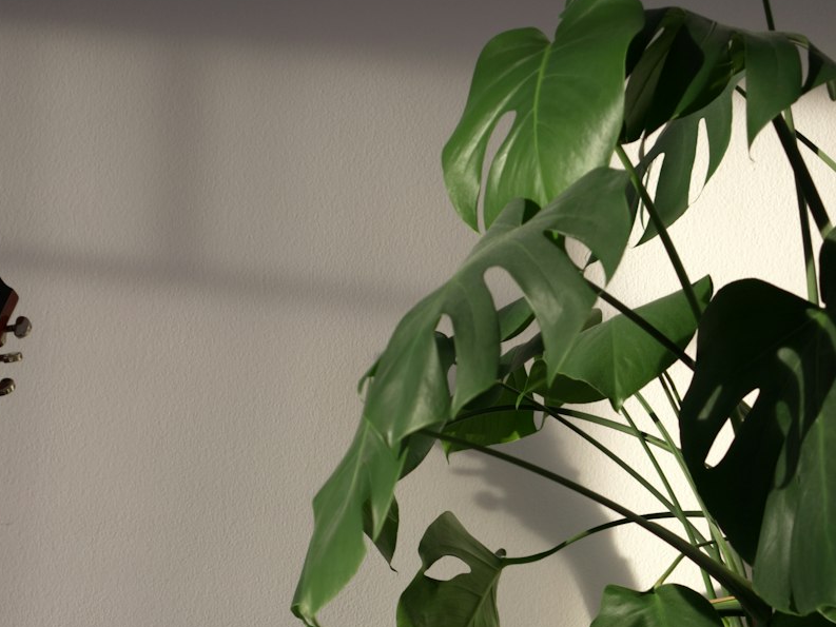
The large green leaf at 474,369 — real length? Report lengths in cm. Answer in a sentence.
The estimate for the length of the large green leaf at 474,369 is 32.8 centimetres.
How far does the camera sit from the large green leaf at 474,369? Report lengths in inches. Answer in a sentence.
From the viewpoint of this photo, the large green leaf at 474,369 is 38.2 inches away.
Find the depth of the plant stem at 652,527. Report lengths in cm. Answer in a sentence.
The z-distance from the camera to the plant stem at 652,527 is 132.4 centimetres.
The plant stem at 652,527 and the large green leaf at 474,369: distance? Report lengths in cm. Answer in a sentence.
The vector from the plant stem at 652,527 to the large green leaf at 474,369 has a length of 40.5 centimetres.
